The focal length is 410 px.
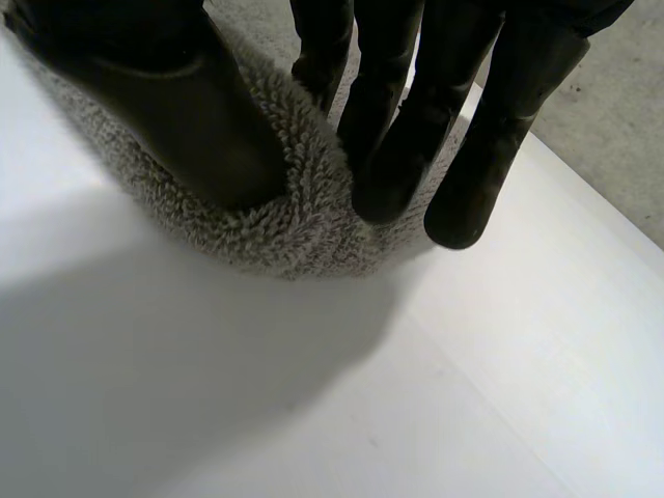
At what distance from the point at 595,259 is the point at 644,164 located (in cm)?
19.6

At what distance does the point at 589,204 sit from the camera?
51.9 cm

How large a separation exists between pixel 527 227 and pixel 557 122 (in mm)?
249

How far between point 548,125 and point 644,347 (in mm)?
335

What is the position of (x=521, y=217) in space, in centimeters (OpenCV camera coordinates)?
(20.4, -3.0, 43.0)

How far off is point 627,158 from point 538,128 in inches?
4.67

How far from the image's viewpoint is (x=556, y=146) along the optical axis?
23.04 inches

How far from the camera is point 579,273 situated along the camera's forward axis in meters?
0.416

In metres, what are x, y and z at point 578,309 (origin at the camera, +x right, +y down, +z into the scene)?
(0.235, 0.060, 0.381)

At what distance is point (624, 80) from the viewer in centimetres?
52.2

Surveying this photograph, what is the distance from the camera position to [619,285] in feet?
1.423

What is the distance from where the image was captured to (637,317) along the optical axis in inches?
16.17

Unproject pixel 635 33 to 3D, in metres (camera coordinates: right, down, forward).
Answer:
(0.381, -0.263, 0.503)

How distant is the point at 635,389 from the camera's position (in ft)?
1.140

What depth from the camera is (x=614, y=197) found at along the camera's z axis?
56.2 cm

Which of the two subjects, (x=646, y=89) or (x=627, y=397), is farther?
(x=646, y=89)

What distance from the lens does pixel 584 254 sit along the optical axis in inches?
17.37

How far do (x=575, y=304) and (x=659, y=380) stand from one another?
0.317 feet

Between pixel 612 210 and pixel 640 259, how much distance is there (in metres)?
0.086
